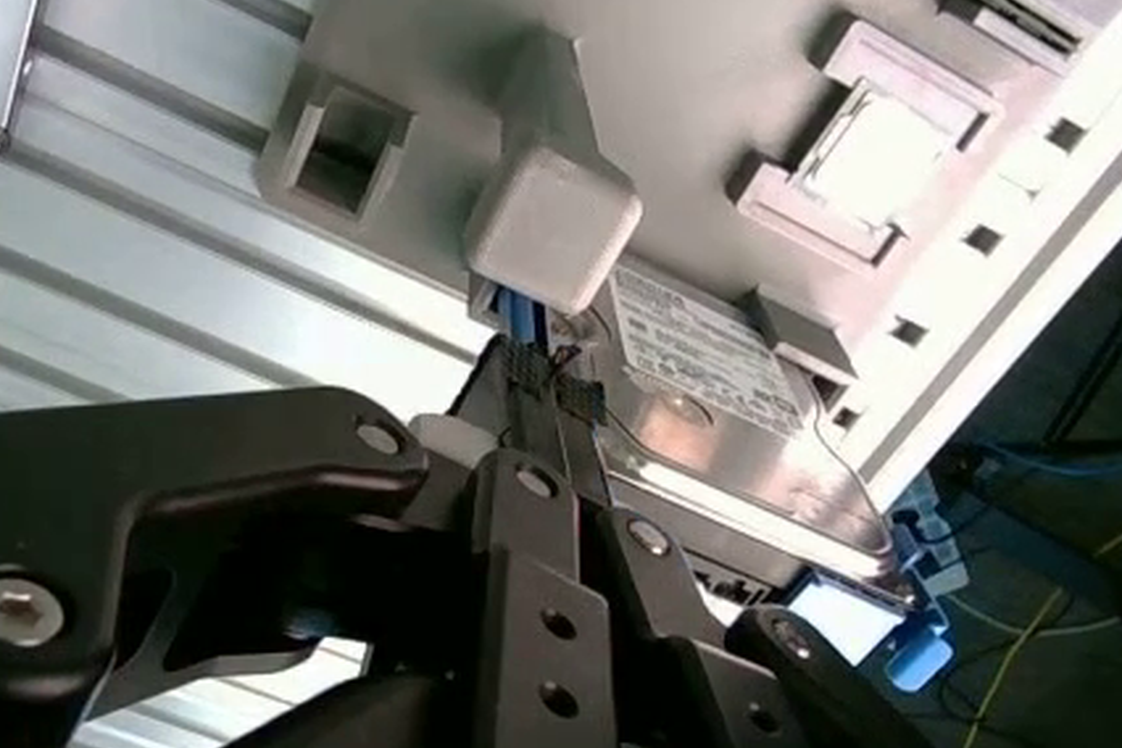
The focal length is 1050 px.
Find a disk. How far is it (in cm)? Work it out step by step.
Pixel: (722, 372)
Edges: (586, 345), (885, 532)
Size in the image = √((885 - 586)² + (532 - 345)²) = 353 px
Actual size ≈ 9.0 cm
Depth = focal length × actual size / size in the image = 1050 × 9.0 / 353 = 26.8 cm
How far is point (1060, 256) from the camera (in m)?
0.359
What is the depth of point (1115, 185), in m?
0.345
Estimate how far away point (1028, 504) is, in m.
1.335
